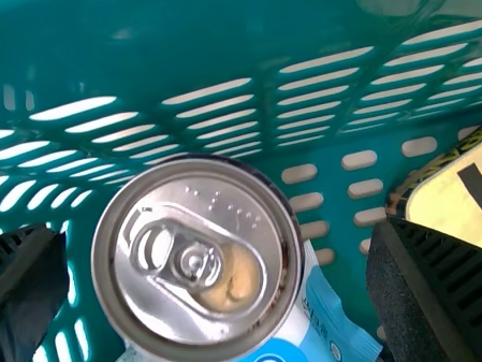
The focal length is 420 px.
width across the can at pixel 196,256: 2.2 inches
the can at pixel 196,256 camera range: 4.2 inches
